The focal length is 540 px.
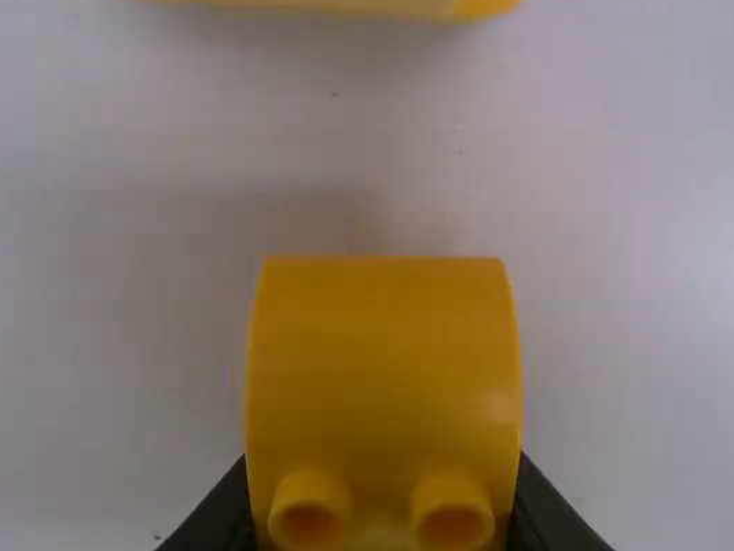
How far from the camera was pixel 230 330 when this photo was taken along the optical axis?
96 mm

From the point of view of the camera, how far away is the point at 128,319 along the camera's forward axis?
0.310ft

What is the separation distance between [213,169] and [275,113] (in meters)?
0.014

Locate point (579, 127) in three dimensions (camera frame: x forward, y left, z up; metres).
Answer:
(0.085, -0.034, 0.024)

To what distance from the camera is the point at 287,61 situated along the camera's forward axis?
8.1 centimetres

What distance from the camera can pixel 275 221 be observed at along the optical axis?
0.089 metres

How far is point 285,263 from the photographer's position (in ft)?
0.246

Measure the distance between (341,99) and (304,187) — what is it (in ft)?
0.050

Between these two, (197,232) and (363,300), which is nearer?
(363,300)

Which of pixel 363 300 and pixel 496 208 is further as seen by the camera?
pixel 496 208

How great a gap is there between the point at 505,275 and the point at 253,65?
49 millimetres

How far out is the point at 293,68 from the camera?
81 mm

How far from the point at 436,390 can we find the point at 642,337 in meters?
0.054

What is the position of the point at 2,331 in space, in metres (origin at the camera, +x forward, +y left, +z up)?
(0.095, 0.064, -0.010)

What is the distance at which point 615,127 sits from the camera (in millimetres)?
85

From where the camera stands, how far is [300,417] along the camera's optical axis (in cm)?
6.5

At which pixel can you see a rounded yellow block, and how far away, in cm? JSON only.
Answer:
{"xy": [382, 367], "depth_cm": 6.5}

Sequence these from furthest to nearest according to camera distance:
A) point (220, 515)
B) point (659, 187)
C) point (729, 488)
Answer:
point (729, 488), point (659, 187), point (220, 515)
